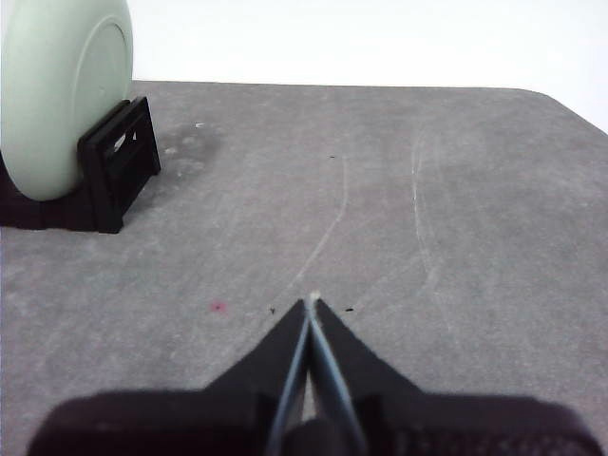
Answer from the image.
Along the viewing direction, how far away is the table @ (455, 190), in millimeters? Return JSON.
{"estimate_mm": 427}
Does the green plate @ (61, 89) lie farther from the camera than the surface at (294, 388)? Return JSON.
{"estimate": true}
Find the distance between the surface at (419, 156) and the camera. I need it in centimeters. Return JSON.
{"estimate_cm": 49.1}
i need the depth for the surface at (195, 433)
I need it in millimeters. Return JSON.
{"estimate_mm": 52}
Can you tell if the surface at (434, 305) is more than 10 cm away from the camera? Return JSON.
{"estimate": true}
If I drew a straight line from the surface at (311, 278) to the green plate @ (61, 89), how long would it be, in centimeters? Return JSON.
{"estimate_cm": 21.1}
